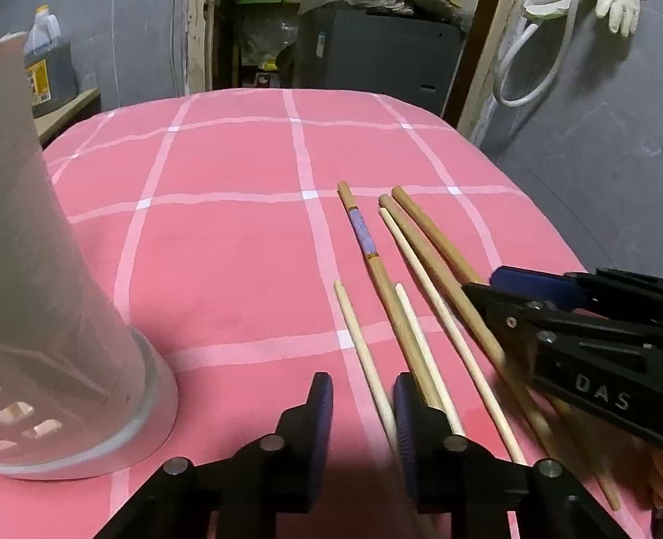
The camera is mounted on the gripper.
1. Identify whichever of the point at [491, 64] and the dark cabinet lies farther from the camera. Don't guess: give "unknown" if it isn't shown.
The dark cabinet
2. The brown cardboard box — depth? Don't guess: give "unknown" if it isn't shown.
unknown
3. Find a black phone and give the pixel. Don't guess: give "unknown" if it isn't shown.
unknown
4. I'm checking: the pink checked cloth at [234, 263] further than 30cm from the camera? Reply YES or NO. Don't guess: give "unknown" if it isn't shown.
NO
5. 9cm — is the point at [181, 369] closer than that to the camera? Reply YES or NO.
NO
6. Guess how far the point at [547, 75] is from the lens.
Approximately 55.3cm
